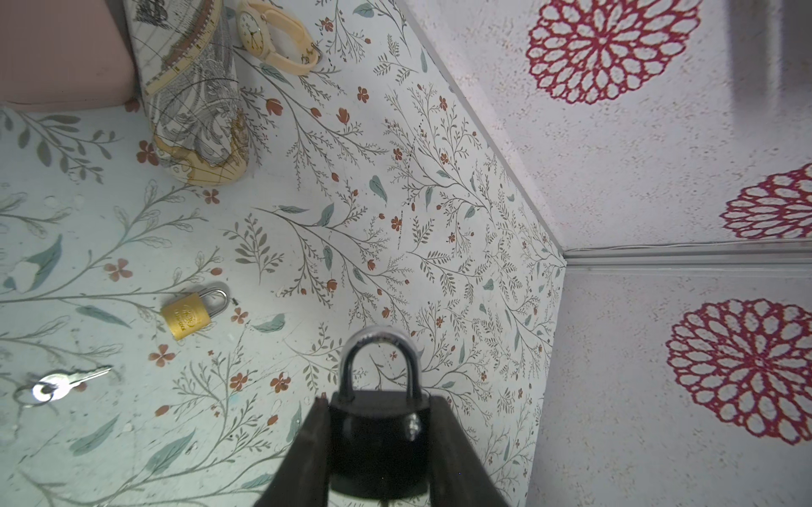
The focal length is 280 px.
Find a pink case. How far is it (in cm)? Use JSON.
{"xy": [66, 60], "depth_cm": 15.8}
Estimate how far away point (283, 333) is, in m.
0.258
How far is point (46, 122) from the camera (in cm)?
17.3
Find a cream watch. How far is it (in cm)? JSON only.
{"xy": [255, 18], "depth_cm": 22.6}
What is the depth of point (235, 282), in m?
0.235
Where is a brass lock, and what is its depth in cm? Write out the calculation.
Pixel: (187, 315)
Endpoints: (189, 294), (205, 326)
Size in the image = √((205 − 189)² + (326 − 294)²) = 36 px
Physical size ≈ 2.5 cm
Depth = focal length × physical size / size in the image = 280 × 2.5 / 36 = 19.4 cm
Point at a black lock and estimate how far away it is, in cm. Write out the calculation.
Pixel: (379, 421)
Endpoints: (330, 412), (429, 412)
Size in the image = 429 − 330 = 99 px
Physical size ≈ 2.9 cm
Depth = focal length × physical size / size in the image = 280 × 2.9 / 99 = 8.2 cm
